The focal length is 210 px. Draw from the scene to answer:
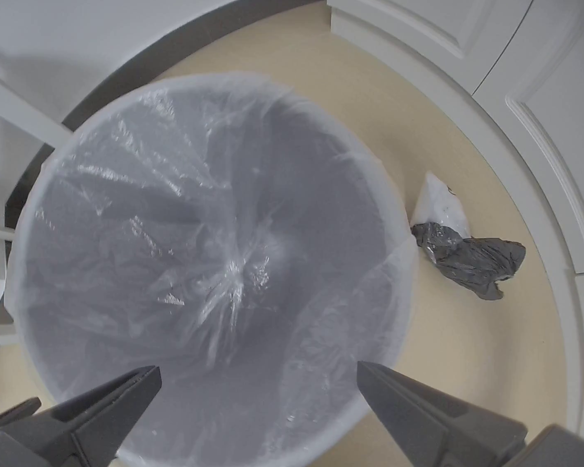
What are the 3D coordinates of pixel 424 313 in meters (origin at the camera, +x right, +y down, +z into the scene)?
(0.221, 0.121, 0.310)

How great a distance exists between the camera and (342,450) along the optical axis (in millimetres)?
250

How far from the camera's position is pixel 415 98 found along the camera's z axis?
1.377 ft

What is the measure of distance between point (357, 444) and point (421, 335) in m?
0.21

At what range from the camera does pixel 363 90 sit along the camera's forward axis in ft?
1.39

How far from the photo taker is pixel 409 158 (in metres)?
0.38

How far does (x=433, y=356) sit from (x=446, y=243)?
0.18 m

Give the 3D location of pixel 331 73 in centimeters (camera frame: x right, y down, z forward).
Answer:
(10.1, -36.3, 43.7)

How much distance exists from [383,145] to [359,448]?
0.54 m

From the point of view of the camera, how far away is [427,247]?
30.6cm

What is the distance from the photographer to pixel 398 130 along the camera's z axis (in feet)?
1.30

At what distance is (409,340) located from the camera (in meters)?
0.30

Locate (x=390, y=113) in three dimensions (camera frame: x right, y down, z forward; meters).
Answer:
(0.207, -0.247, 0.405)

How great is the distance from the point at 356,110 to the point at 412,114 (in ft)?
0.41

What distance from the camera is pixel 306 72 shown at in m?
0.44

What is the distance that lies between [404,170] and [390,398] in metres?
0.39

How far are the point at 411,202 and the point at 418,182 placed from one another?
1.74 inches

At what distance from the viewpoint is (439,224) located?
0.922 feet
